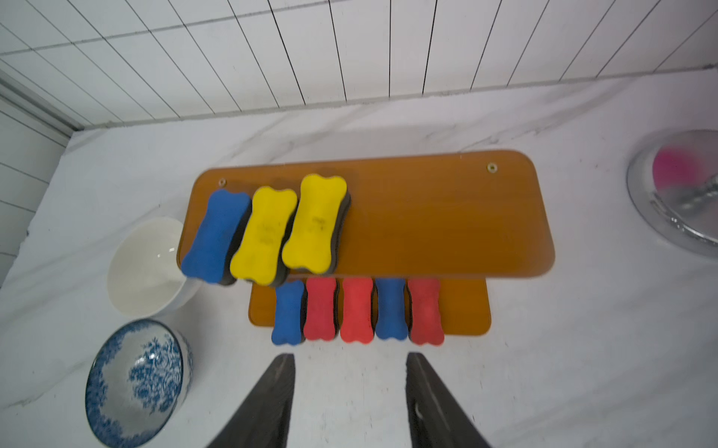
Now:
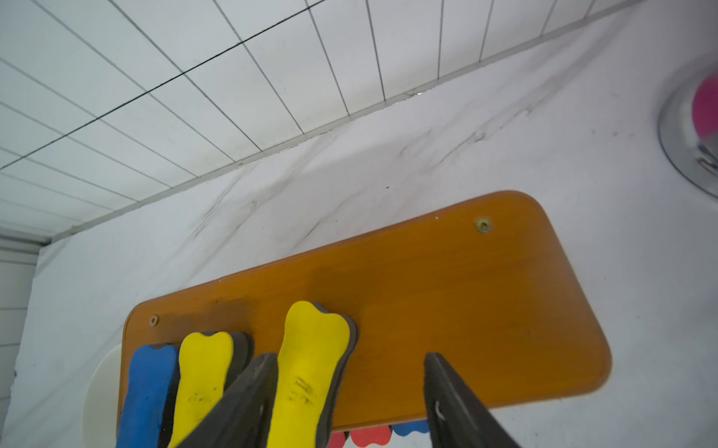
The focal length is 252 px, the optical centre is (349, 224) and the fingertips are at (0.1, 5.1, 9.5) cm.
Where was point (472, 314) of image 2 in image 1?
[470, 219]
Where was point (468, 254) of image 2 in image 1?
[477, 183]
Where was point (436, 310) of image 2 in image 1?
[445, 213]
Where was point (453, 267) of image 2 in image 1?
[465, 189]
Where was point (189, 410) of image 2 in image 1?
[256, 234]
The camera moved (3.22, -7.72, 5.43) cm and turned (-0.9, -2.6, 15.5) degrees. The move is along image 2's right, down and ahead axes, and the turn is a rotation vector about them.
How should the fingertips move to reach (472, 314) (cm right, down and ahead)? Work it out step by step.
Same point in image 1: (470, 219)
Lens distortion: small
Corrected for the turn = (470, 219) rotated by (0.9, 2.6, -15.5) degrees = (478, 180)
Disparity in y = 180 − 314 = -134 px
Pixels from centre = 180 − 224 = -44 px
Depth = (focal length × move down − pixels from centre × move ahead) ÷ disparity = (252 × (-7.72) − (-44) × 5.43) ÷ (-134) = (-1945.44 − (-238.92)) ÷ (-134) = -1706.52 ÷ (-134) = 12.7 cm
Right of the camera ≈ 6.3 cm
Down from the camera ≈ 4.3 cm
Offset = (right, down, depth) − fingertips = (6.3, 4.3, 12.7) − (0.1, 5.1, 9.5) = (6.2, -0.8, 3.2) cm
Between the fingers? no
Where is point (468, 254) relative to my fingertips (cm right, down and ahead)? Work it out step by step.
Same point in image 1: (477, 183)
Lens distortion: small
Corrected for the turn = (477, 183) rotated by (0.9, 2.6, -15.5) degrees = (475, 143)
Disparity in y = 143 − 254 = -111 px
Pixels from centre = 143 − 224 = -81 px
Depth = (focal length × move down − pixels from centre × move ahead) ÷ disparity = (252 × (-7.72) − (-81) × 5.43) ÷ (-111) = (-1945.44 − (-439.83)) ÷ (-111) = -1505.61 ÷ (-111) = 13.6 cm
Right of the camera = (x − centre x) × depth ÷ focal length = (468 − 349) × 13.6 ÷ 252 = 6.4 cm
Down from the camera = (y − centre y) × depth ÷ focal length = (254 − 224) × 13.6 ÷ 252 = 1.6 cm
Offset = (right, down, depth) − fingertips = (6.4, 1.6, 13.6) − (0.1, 5.1, 9.5) = (6.3, -3.5, 4.1) cm
Between the fingers? no
